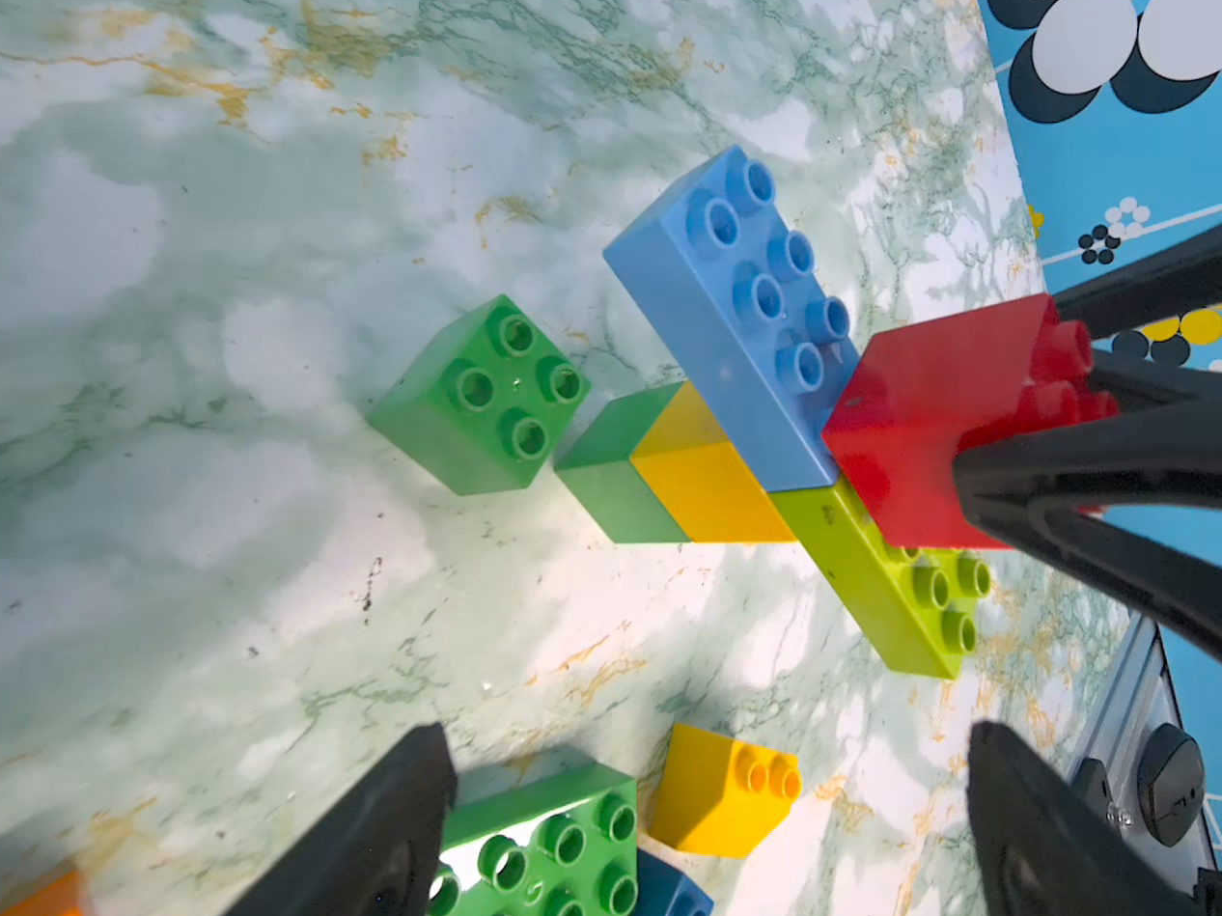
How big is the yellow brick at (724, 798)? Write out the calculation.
Physical size: about 4.1 cm
Opposite edges: (661, 781), (786, 816)
Size in pixels = sqrt((786 - 661)^2 + (816 - 781)^2) = 130 px
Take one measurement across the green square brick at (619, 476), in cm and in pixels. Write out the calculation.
Physical size: about 4.1 cm
Opposite edges: (616, 400), (623, 542)
Size in pixels = sqrt((623 - 616)^2 + (542 - 400)^2) = 142 px
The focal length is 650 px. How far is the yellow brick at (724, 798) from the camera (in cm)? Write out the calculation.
Distance = focal length * physical size / size in pixels = 650 * 4.1 / 130 = 20.5 cm
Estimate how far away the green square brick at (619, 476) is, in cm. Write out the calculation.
Distance = focal length * physical size / size in pixels = 650 * 4.1 / 142 = 18.8 cm
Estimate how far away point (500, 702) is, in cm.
17.8
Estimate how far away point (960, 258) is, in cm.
43.0
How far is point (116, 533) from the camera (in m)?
0.130
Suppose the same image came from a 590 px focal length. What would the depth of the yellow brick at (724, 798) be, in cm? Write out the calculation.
Distance = focal length * physical size / size in pixels = 590 * 4.1 / 130 = 18.6 cm
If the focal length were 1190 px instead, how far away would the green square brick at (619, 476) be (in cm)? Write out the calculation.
Distance = focal length * physical size / size in pixels = 1190 * 4.1 / 142 = 34.4 cm
